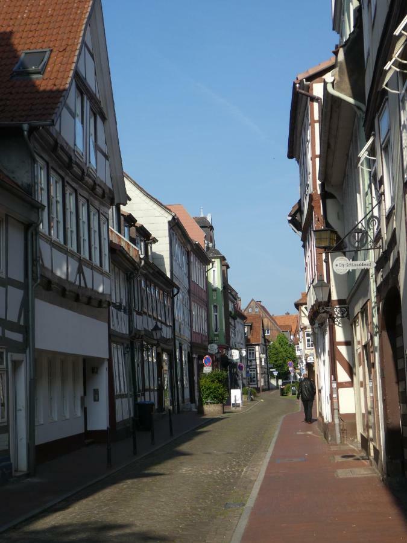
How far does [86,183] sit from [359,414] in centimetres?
962

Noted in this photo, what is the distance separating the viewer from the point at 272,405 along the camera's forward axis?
170 feet

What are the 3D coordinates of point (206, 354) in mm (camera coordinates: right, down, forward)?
(219, 6019, 60250)

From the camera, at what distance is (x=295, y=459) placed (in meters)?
17.9

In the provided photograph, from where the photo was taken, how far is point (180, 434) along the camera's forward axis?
89.7ft

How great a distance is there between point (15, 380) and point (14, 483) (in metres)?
2.18

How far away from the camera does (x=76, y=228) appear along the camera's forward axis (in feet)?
71.7

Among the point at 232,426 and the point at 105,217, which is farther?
the point at 232,426

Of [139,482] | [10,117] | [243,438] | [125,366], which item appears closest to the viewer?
[139,482]

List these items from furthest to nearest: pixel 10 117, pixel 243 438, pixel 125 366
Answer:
1. pixel 125 366
2. pixel 243 438
3. pixel 10 117

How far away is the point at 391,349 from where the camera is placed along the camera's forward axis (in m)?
12.3

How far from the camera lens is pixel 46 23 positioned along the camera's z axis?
21484 millimetres

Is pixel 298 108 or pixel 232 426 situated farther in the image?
pixel 232 426

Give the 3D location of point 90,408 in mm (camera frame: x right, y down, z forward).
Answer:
(-3413, 4153, 25125)

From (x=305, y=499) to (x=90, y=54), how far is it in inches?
630

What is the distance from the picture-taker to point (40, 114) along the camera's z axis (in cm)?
1808

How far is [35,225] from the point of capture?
17406 mm

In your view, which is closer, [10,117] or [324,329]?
[10,117]

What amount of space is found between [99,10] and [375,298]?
15229mm

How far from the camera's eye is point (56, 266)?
19656 mm

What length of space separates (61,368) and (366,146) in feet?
42.3

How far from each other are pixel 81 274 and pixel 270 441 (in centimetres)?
723

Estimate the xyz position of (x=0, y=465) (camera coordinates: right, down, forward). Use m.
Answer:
(-3.76, 3.60, 15.41)
